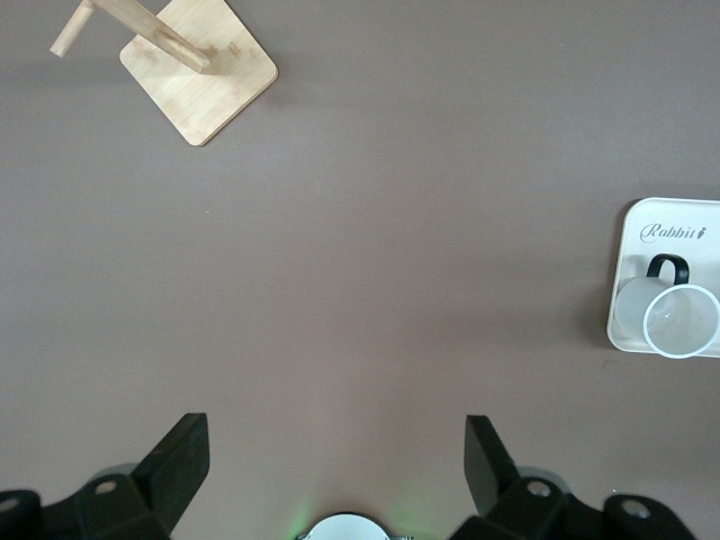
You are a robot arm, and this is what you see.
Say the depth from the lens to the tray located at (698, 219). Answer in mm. Around 597 millimetres.
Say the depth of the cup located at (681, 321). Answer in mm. Around 579 millimetres.
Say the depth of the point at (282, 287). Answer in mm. Around 646 millimetres.
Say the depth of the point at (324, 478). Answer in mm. Around 696 millimetres.
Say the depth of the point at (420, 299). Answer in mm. Around 639 millimetres.
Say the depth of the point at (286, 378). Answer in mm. Around 670 millimetres.
